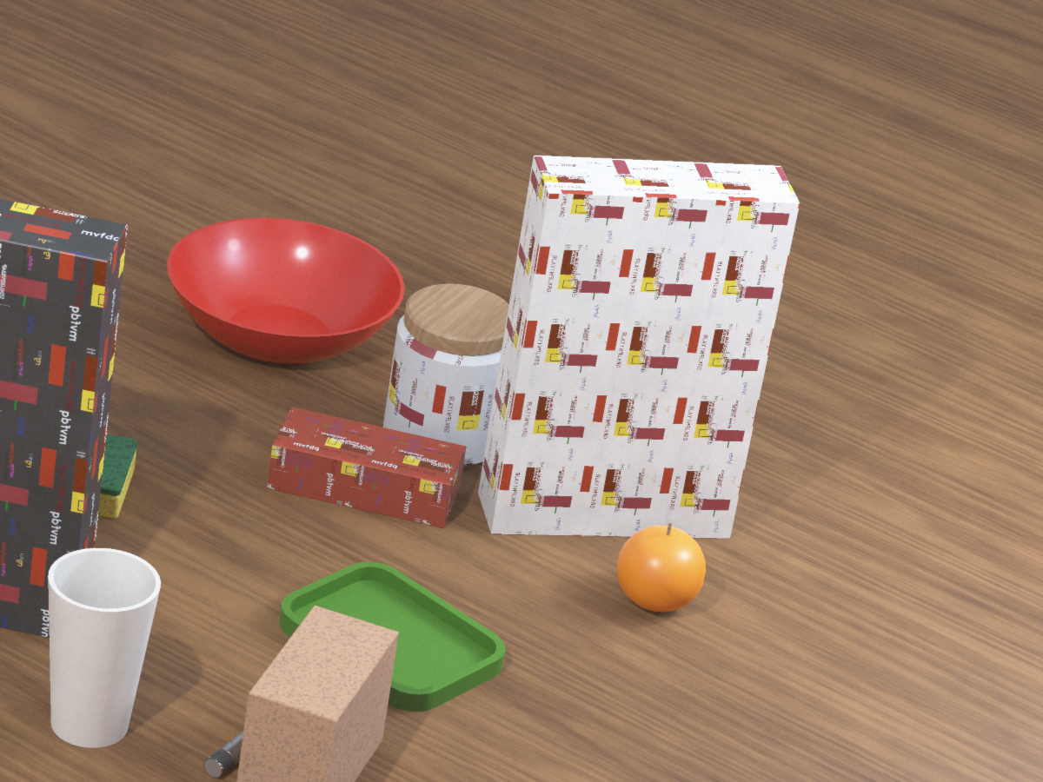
Q1. Find the distance between the cup and the camera. A rough figure will do. Tell me briefly.
A1. I'd say 7 ft.

Q2. Please compute the straight-line distance between the cup at pixel (97, 641) and the bowl at pixel (284, 288). A rough figure will do. Tell me briefly.
A2. Around 2 ft, point to point.

Q3. Check whether the cup measures more than 0.3 ft from side to side. (yes/no)
A3. no

